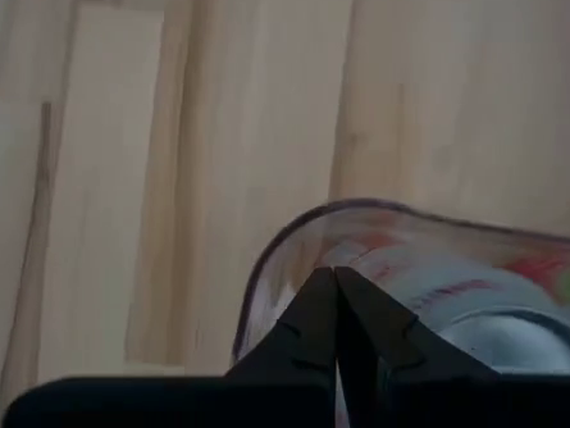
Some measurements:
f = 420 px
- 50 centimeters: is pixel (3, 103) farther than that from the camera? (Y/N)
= N.
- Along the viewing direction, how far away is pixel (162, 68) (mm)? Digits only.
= 207
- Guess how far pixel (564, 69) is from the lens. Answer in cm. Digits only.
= 22.2
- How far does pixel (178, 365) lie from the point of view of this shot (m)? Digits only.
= 0.209
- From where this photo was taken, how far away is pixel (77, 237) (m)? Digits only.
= 0.205
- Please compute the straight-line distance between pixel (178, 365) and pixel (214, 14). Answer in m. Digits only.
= 0.178
